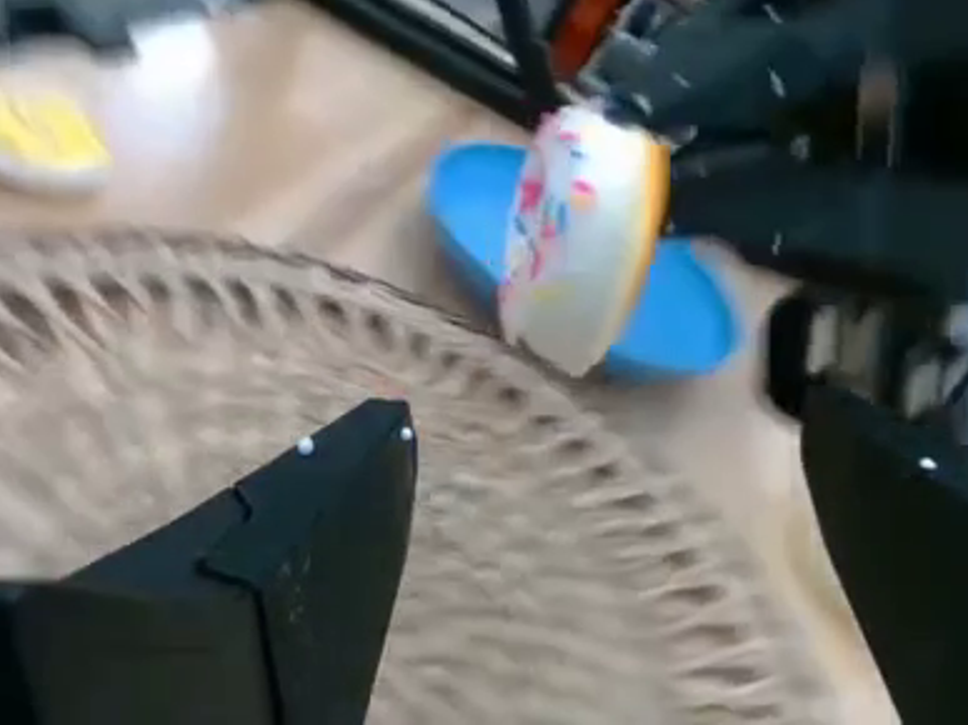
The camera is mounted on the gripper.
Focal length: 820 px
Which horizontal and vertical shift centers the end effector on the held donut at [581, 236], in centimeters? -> 0.4 centimeters to the left, then 1.9 centimeters up
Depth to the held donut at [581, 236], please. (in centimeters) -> 12.7 centimeters
